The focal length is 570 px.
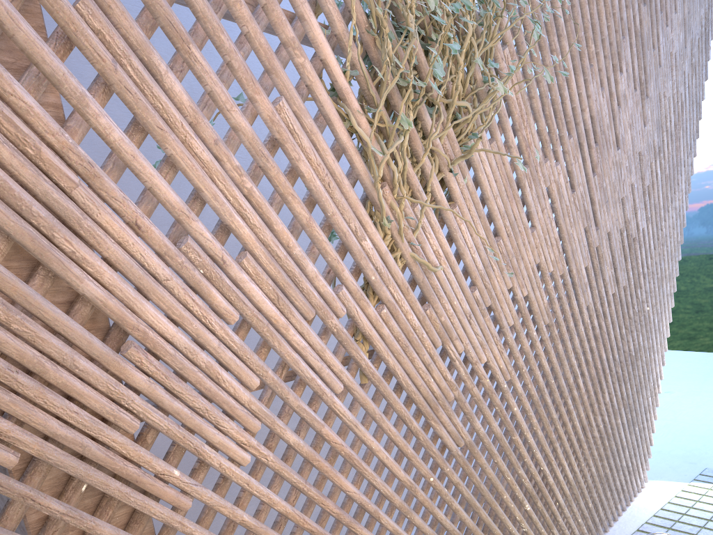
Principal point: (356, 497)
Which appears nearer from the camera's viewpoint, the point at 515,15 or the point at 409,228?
the point at 409,228

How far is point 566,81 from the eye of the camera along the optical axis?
7.47 feet

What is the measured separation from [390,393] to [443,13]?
97cm

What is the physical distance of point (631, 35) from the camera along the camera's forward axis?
105 inches

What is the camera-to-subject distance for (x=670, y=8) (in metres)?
3.00

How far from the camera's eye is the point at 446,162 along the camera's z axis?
1.70 m

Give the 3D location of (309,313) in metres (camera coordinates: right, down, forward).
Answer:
(-0.11, -0.45, 1.39)

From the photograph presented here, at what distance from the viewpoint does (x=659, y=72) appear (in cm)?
305

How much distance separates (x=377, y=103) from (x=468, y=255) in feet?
2.01

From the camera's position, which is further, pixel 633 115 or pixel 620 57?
pixel 633 115

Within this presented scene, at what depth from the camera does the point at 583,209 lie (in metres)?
2.60

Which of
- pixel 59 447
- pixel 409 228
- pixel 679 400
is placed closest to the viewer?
pixel 59 447

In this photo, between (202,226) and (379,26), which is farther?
(379,26)

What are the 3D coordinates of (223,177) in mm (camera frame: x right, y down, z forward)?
(-262, -629, 1126)

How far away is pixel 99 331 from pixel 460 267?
349 centimetres

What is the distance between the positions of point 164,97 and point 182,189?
5.72 feet

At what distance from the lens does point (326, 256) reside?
55.3 inches

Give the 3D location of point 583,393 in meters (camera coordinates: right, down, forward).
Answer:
(1.25, -0.57, 3.15)

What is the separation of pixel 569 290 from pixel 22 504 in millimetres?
2513

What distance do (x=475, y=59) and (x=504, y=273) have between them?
27.0 inches

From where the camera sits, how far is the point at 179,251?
1093 millimetres

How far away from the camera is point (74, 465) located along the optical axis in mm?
1008

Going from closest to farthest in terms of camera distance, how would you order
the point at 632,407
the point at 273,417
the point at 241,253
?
the point at 241,253, the point at 273,417, the point at 632,407
